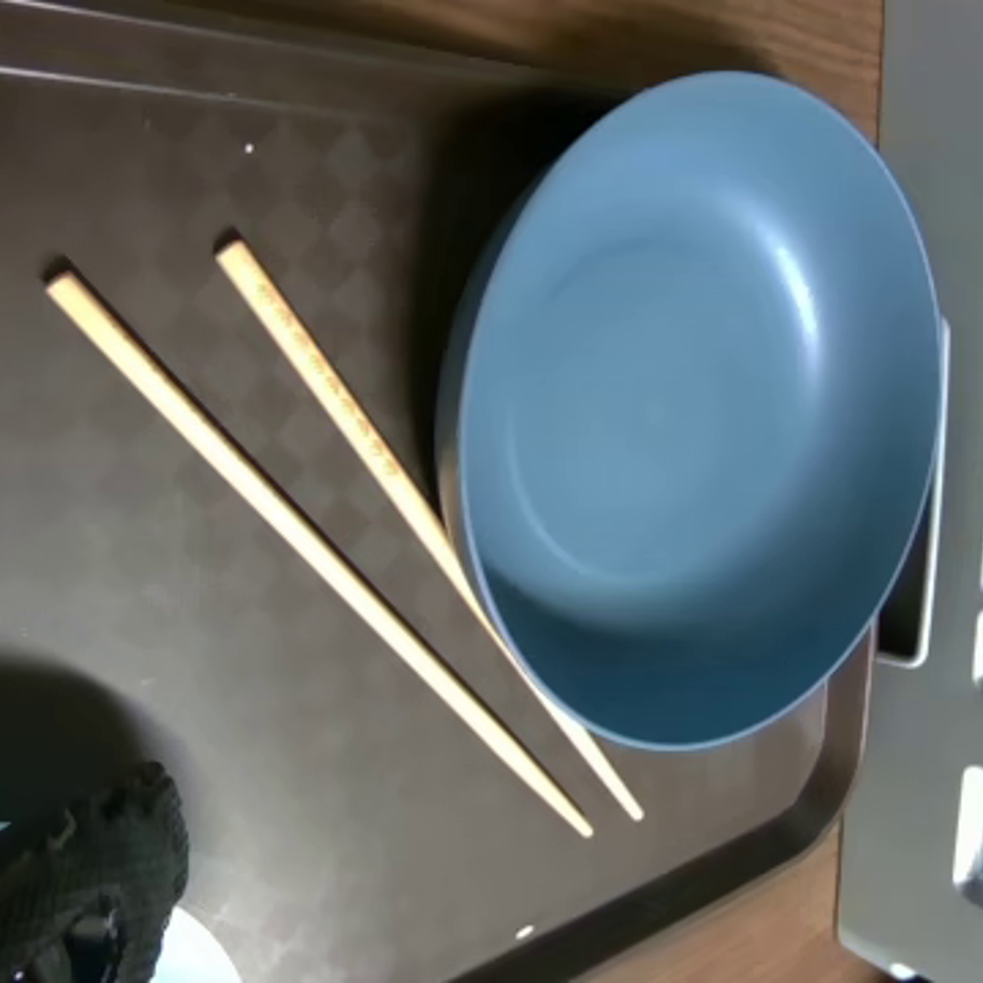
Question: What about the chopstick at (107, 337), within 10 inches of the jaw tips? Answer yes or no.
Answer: Yes.

